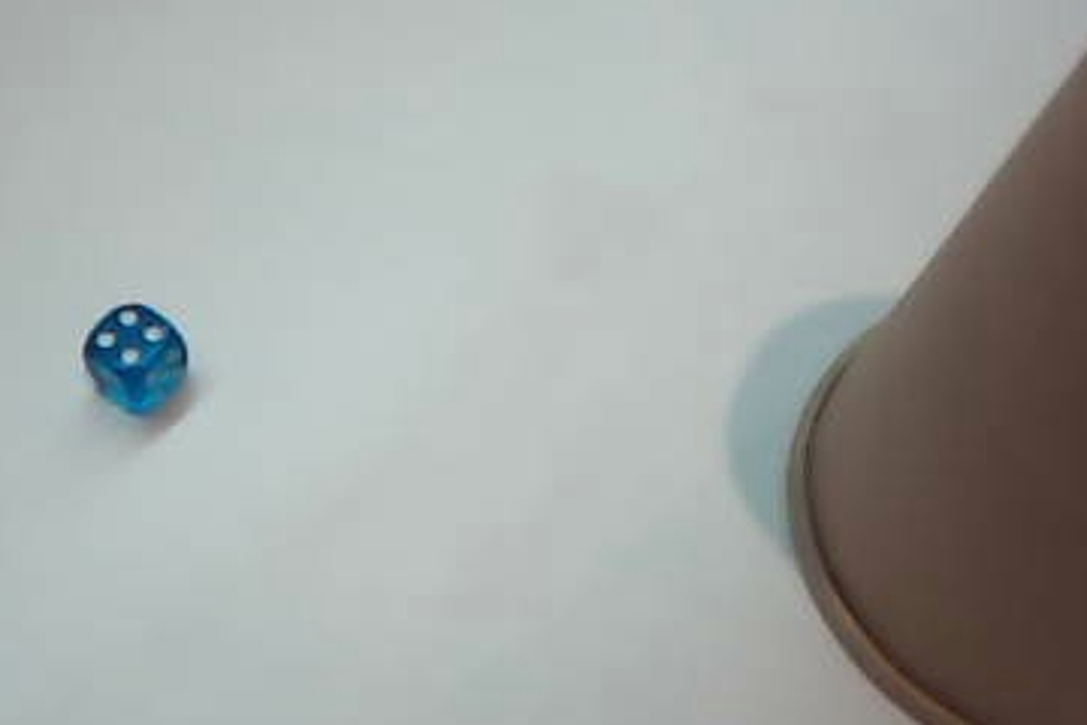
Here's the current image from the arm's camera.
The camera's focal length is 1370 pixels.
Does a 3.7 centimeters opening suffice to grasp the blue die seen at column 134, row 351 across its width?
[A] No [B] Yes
B
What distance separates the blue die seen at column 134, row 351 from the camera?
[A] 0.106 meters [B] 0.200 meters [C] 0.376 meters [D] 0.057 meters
B
